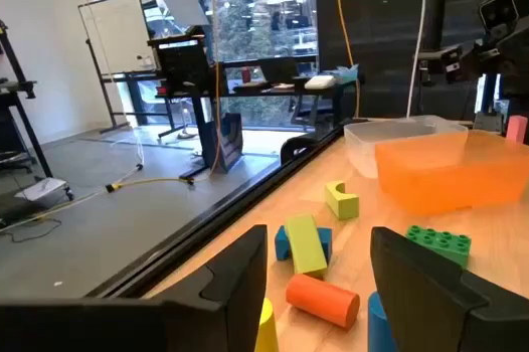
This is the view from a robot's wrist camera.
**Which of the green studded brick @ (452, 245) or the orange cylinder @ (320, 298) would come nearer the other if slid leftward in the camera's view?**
the green studded brick

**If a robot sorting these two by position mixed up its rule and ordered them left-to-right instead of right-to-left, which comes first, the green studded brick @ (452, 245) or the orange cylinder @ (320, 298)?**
the orange cylinder

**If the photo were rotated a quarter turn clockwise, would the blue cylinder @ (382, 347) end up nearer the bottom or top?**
bottom

